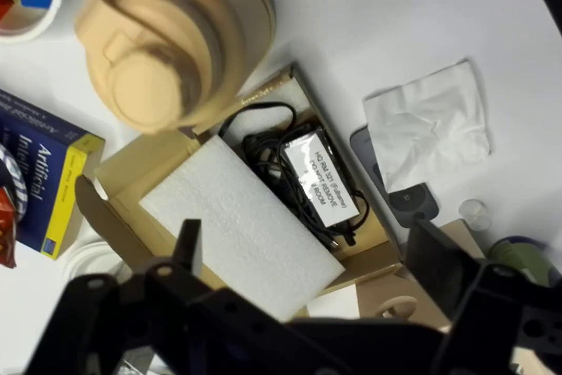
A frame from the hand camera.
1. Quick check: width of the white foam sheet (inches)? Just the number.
4.4
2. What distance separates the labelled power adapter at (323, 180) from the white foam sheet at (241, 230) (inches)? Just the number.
4.3
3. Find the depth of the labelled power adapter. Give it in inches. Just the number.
15.8
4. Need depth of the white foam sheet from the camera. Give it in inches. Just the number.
17.3
